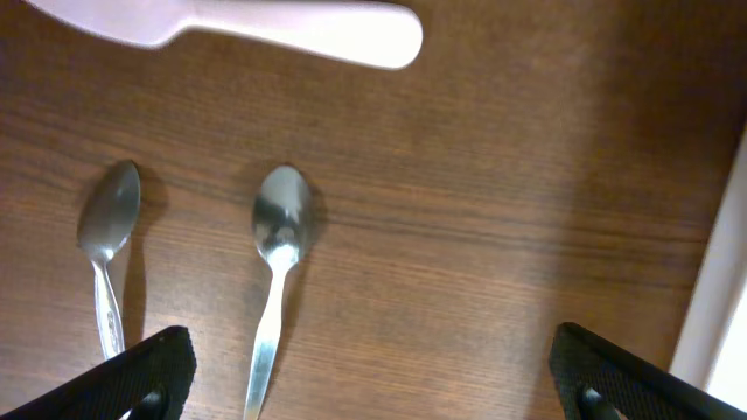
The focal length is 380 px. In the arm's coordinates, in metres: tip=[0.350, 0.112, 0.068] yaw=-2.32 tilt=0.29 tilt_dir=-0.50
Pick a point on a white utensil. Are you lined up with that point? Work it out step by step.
White utensil: pixel (364, 33)
Where the gripper would land: (386, 256)
Error right in the image ≈ -0.009 m
Error up in the image ≈ 0.094 m
Image right, in the arm's axes = (cos(yaw), sin(yaw)) = (cos(-2.32), sin(-2.32)) = (-0.681, -0.732)
Image up, in the arm's axes = (-sin(yaw), cos(yaw)) = (0.732, -0.681)
Move = error right × image right + error up × image up = -0.009 × (-0.681, -0.732) + 0.094 × (0.732, -0.681) = (0.075, -0.057) m
New position = tip + move = (0.350, 0.112) + (0.075, -0.057) = (0.425, 0.055) m
Length of the move = √(0.075² + (-0.057)²) = 0.094 m
Lined up (within 0.02 m)? 0.094 ≥ 0.02, so no
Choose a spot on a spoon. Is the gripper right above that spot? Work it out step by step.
Spoon: pixel (112, 204)
Where the gripper would land: (386, 256)
Error right in the image ≈ -0.117 m
Error up in the image ≈ 0.023 m
Image right, in the arm's axes = (cos(yaw), sin(yaw)) = (cos(-2.32), sin(-2.32)) = (-0.681, -0.732)
Image up, in the arm's axes = (-sin(yaw), cos(yaw)) = (0.732, -0.681)
Move = error right × image right + error up × image up = -0.117 × (-0.681, -0.732) + 0.023 × (0.732, -0.681) = (0.097, 0.070) m
New position = tip + move = (0.350, 0.112) + (0.097, 0.070) = (0.447, 0.182) m
Length of the move = √(0.097² + 0.070²) = 0.120 m
Lined up (within 0.02 m)? 0.120 ≥ 0.02, so no
